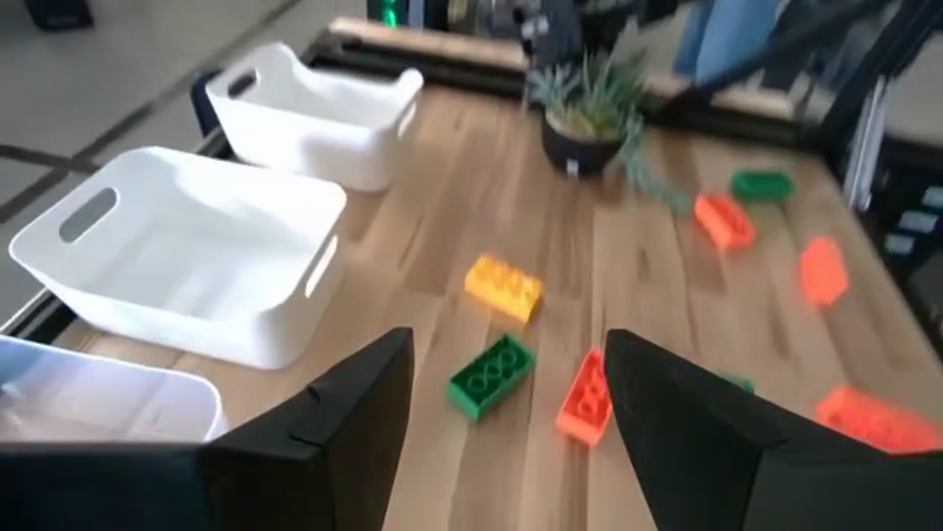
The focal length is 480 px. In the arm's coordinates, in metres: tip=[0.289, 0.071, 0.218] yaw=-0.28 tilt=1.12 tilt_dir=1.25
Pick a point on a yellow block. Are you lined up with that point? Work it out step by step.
Yellow block: pixel (503, 285)
Going straight down, the gripper lands: below the image
Gap right in the image ~ 0.029 m
Gap up in the image ~ 0.217 m
Image right, in the arm's axes = (cos(yaw), sin(yaw)) = (cos(-0.28), sin(-0.28)) = (0.961, -0.276)
Image up, in the arm's axes = (-sin(yaw), cos(yaw)) = (0.276, 0.961)
Move = gap right * image right + gap up * image up = 0.029 * (0.961, -0.276) + 0.217 * (0.276, 0.961) = (0.088, 0.201) m
Target = tip + move = (0.289, 0.071) + (0.088, 0.201) = (0.377, 0.272) m
Length of the move = sqrt(0.088**2 + 0.201**2) = 0.219 m
Lined up (within 0.02 m)? 0.219 >= 0.02, so no
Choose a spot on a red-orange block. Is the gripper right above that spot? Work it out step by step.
Red-orange block: pixel (585, 397)
Going straight down, the gripper lands: below the image
Gap right in the image ~ 0.085 m
Gap up in the image ~ 0.113 m
Image right, in the arm's axes = (cos(yaw), sin(yaw)) = (cos(-0.28), sin(-0.28)) = (0.961, -0.276)
Image up, in the arm's axes = (-sin(yaw), cos(yaw)) = (0.276, 0.961)
Move = gap right * image right + gap up * image up = 0.085 * (0.961, -0.276) + 0.113 * (0.276, 0.961) = (0.113, 0.085) m
Target = tip + move = (0.289, 0.071) + (0.113, 0.085) = (0.402, 0.156) m
Length of the move = sqrt(0.113**2 + 0.085**2) = 0.141 m
Lined up (within 0.02 m)? 0.141 >= 0.02, so no
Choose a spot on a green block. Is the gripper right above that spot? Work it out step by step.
Green block: pixel (491, 375)
Going straight down, the gripper lands: below the image
Gap right in the image ~ 0.017 m
Gap up in the image ~ 0.130 m
Image right, in the arm's axes = (cos(yaw), sin(yaw)) = (cos(-0.28), sin(-0.28)) = (0.961, -0.276)
Image up, in the arm's axes = (-sin(yaw), cos(yaw)) = (0.276, 0.961)
Move = gap right * image right + gap up * image up = 0.017 * (0.961, -0.276) + 0.130 * (0.276, 0.961) = (0.052, 0.120) m
Target = tip + move = (0.289, 0.071) + (0.052, 0.120) = (0.341, 0.191) m
Length of the move = sqrt(0.052**2 + 0.120**2) = 0.131 m
Lined up (within 0.02 m)? 0.131 >= 0.02, so no
